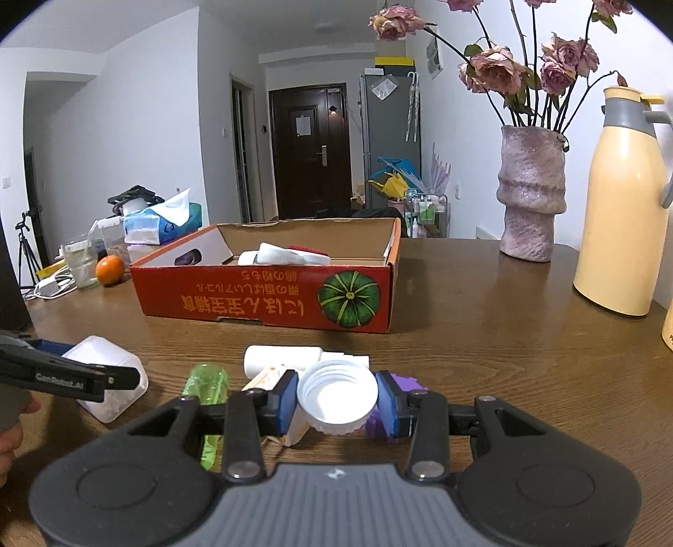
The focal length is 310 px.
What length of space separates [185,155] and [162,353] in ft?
9.103

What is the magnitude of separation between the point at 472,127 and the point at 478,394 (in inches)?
62.53

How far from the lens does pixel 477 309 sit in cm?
33.9

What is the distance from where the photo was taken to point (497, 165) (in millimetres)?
1113

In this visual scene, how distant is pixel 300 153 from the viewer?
431.0 cm

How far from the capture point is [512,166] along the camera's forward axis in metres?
0.438

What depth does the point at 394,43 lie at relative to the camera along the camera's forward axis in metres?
2.651

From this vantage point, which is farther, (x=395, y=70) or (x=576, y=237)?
(x=395, y=70)

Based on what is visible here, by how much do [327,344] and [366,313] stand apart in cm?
4.7

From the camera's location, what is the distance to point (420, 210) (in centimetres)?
183.9

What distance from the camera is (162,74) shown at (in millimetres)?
1989

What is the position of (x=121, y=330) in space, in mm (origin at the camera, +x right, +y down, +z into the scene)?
(-280, 34, 336)

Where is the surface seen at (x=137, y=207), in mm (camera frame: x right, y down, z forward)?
(-416, -200, 531)

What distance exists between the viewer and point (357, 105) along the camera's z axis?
12.913 ft

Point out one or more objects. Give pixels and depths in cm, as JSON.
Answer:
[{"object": "white ribbed cap", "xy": [337, 398], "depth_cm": 12.6}, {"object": "red cardboard box", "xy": [269, 299], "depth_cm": 31.0}]

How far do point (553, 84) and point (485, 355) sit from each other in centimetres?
41.2

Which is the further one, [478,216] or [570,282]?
[478,216]

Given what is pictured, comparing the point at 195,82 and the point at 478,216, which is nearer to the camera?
the point at 478,216
